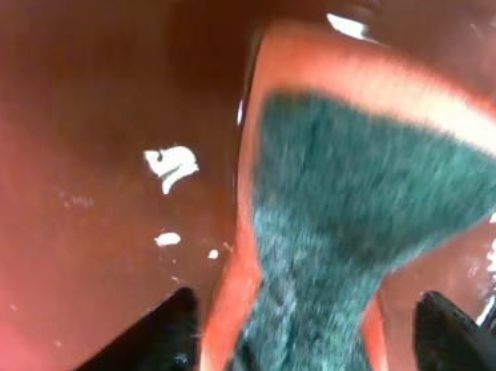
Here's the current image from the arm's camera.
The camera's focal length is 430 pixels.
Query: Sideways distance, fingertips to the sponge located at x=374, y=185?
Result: Right 1.2 cm.
